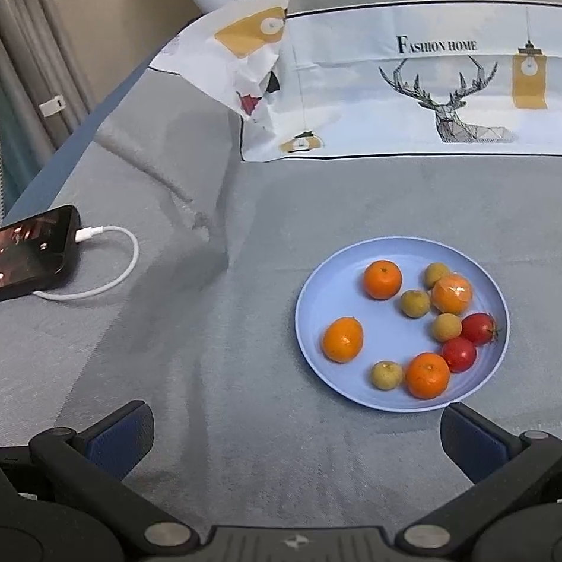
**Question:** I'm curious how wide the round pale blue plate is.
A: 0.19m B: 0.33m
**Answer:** A: 0.19m

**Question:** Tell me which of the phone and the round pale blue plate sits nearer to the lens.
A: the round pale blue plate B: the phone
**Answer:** B: the phone

